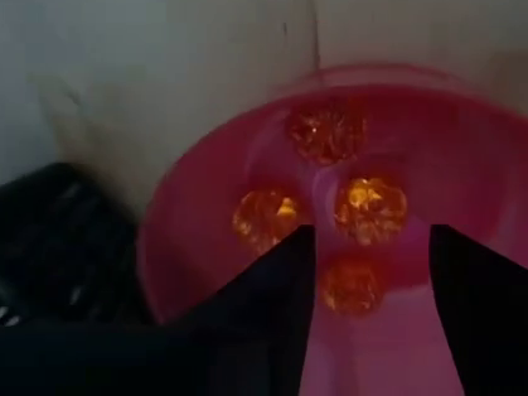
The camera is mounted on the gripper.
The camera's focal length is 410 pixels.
What's the forward offset of the small translucent orange pumpkin trinket at pixel [371, 208] from the fingertips along the tool axis? Answer: about 2.6 cm
Teleop check — nudging the hand 7 cm forward, would it still be short of the pink bowl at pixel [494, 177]? Answer: no
How far must I translate sideways so my jaws align with the pink bowl? Answer: right by 4.4 cm
What's the sideways correction so the jaws line up with the small translucent orange pumpkin trinket at pixel [371, 208]? Answer: right by 0.4 cm
